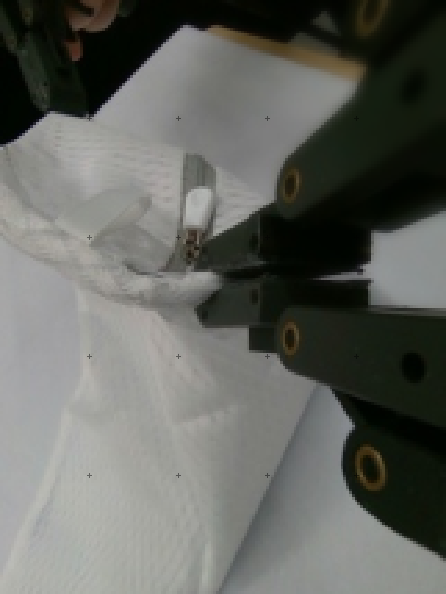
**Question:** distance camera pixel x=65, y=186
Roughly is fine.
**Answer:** about 166 millimetres

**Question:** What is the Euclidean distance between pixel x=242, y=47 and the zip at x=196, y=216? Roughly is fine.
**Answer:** about 354 millimetres

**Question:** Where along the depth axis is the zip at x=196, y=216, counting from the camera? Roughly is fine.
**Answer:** about 138 millimetres

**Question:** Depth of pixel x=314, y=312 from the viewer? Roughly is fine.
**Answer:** about 68 millimetres

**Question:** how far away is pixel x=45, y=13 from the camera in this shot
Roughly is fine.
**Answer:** about 218 millimetres

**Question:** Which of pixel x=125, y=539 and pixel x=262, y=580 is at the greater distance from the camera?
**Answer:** pixel x=125, y=539

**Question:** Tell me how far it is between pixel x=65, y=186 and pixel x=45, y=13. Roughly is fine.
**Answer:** about 118 millimetres

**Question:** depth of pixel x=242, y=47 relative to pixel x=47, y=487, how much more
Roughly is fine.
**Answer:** about 165 millimetres

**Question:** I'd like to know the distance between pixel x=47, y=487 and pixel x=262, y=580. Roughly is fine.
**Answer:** about 158 millimetres

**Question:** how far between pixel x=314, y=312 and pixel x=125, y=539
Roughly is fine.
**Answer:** about 196 millimetres

